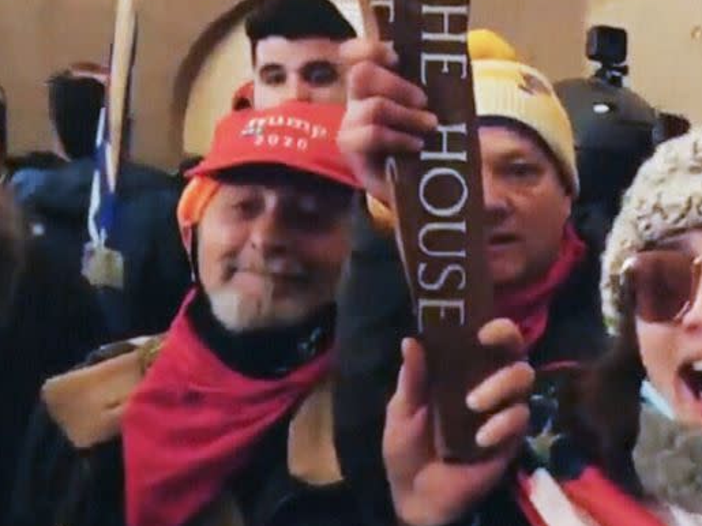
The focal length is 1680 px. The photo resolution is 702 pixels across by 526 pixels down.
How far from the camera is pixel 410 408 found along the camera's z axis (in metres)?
0.86

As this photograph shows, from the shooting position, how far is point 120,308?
1.32 meters

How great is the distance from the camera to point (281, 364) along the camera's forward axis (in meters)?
1.09

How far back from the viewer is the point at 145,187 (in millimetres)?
1284

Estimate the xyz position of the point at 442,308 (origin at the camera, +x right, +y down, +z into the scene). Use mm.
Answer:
(46, 23, 847)

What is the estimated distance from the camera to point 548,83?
3.52 feet

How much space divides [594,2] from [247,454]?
1.83 ft

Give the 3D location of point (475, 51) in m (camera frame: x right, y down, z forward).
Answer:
(0.08, -0.13, 1.05)

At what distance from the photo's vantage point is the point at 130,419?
1121 millimetres

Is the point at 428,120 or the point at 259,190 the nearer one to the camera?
the point at 428,120

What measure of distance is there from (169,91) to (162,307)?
0.17 meters

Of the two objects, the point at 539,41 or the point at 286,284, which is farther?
the point at 539,41

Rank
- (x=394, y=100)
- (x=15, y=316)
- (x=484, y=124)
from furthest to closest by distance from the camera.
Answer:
(x=15, y=316) → (x=484, y=124) → (x=394, y=100)

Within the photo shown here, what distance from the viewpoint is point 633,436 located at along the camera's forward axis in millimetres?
884

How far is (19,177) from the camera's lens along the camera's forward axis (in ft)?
4.49

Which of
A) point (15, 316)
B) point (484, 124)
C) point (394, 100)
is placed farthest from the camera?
point (15, 316)

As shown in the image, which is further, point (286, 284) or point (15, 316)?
point (15, 316)

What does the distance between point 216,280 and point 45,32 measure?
1.25 feet

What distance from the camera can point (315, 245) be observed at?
3.54ft

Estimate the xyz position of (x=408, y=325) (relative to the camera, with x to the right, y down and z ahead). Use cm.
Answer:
(3, 3, 89)

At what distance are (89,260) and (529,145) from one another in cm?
45

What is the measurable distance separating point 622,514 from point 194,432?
315 mm

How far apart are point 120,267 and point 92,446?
22 centimetres
